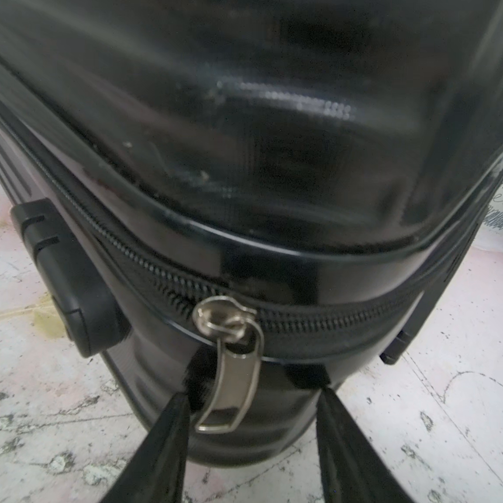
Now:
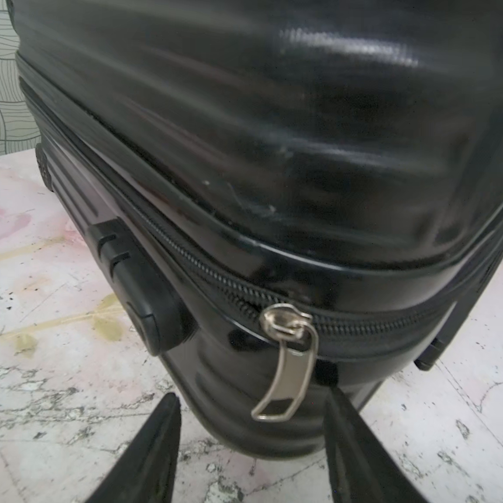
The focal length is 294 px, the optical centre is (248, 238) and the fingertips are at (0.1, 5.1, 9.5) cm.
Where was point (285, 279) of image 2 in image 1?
[224, 266]
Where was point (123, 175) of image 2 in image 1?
[44, 143]
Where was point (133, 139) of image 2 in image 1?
[50, 95]
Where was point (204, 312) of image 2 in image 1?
[134, 306]
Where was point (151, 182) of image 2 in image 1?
[70, 148]
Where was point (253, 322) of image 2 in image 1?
[186, 318]
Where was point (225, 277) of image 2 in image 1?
[152, 264]
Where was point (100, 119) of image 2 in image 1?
[18, 74]
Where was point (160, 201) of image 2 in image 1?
[82, 172]
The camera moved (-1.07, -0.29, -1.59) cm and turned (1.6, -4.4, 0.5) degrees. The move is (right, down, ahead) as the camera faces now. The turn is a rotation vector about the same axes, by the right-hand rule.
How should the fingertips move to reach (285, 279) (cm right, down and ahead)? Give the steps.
In image 1: (224, 266)
Lens distortion: small
Corrected for the turn = (224, 266) rotated by (-1.6, 4.4, -0.5) degrees = (247, 274)
Disparity in x = 247 − 285 = -38 px
Pixels from centre = 247 − 248 = -1 px
Depth = (focal length × move right − pixels from centre × move ahead) ÷ disparity = (294 × (-1.07) − (-1) × (-1.59)) ÷ (-38) = (-314.58 − 1.59) ÷ (-38) = -316.17 ÷ (-38) = 8.3 cm
Right of the camera = (x − centre x) × depth ÷ focal length = (285 − 248) × 8.3 ÷ 294 = 1.0 cm
Down from the camera = (y − centre y) × depth ÷ focal length = (279 − 238) × 8.3 ÷ 294 = 1.2 cm
From the fingertips = (right, down, depth) − fingertips = (1.0, 1.2, 8.3) − (0.1, 5.1, 9.5) = (0.9, -3.9, -1.2) cm
Between the fingers? no
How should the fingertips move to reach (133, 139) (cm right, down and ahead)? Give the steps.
In image 1: (50, 95)
Lens distortion: small
Corrected for the turn = (50, 95) rotated by (-1.6, 4.4, -0.5) degrees = (82, 113)
Disparity in x = 82 − 133 = -51 px
Pixels from centre = 82 − 248 = -166 px
Depth = (focal length × move right − pixels from centre × move ahead) ÷ disparity = (294 × (-1.07) − (-166) × (-1.59)) ÷ (-51) = (-314.58 − 263.94) ÷ (-51) = -578.52 ÷ (-51) = 11.3 cm
Right of the camera ≈ -4.4 cm
Down from the camera ≈ -3.6 cm
From the fingertips = (right, down, depth) − fingertips = (-4.4, -3.6, 11.3) − (0.1, 5.1, 9.5) = (-4.5, -8.7, 1.8) cm
Between the fingers? no
